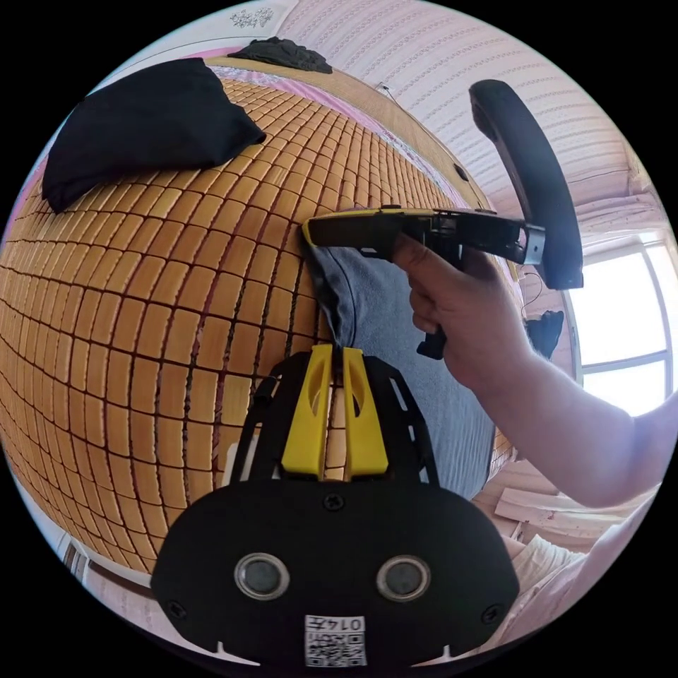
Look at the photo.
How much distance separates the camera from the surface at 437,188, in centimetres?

56.3 cm.

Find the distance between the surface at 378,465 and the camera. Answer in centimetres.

6.0 cm.

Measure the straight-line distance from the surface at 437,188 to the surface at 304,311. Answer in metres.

0.782 m.

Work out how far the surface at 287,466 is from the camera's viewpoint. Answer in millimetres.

59 mm.

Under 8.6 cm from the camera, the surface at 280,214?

No.

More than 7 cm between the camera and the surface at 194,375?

Yes.

